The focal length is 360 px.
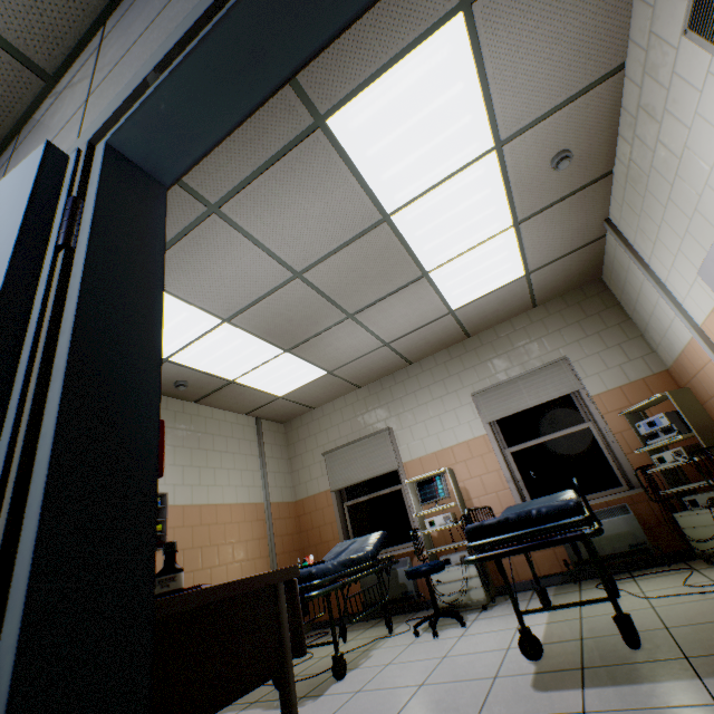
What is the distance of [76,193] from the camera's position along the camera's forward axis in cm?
97

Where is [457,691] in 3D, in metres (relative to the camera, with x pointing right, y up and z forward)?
(0.60, -1.99, 2.12)

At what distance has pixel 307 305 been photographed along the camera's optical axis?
12.9 feet

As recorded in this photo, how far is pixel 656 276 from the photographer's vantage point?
3.43 m

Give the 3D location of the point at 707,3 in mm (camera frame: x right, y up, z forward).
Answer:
(1679, 1689, 1708)

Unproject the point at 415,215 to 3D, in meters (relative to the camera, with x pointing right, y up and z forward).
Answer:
(0.52, 1.26, 3.19)

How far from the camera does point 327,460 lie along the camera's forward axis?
607cm

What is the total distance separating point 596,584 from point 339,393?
414 cm

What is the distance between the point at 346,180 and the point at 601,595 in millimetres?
4249

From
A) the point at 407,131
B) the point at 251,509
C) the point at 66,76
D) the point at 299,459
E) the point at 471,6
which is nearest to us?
the point at 66,76

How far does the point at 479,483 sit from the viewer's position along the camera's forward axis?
486 centimetres

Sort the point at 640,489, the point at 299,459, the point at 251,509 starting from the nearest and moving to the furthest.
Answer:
the point at 640,489
the point at 251,509
the point at 299,459

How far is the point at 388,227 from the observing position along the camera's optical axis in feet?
10.6

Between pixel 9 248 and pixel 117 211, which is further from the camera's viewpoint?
pixel 117 211

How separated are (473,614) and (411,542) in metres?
1.43

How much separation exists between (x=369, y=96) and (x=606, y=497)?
4.61 meters

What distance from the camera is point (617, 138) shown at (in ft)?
9.75

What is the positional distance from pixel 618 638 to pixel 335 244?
351 centimetres

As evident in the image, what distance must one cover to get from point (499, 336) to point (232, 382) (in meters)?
3.96

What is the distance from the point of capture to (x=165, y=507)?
412cm

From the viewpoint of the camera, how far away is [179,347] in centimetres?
405

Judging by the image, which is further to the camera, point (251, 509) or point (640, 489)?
point (251, 509)

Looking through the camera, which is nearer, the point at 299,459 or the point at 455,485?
the point at 455,485
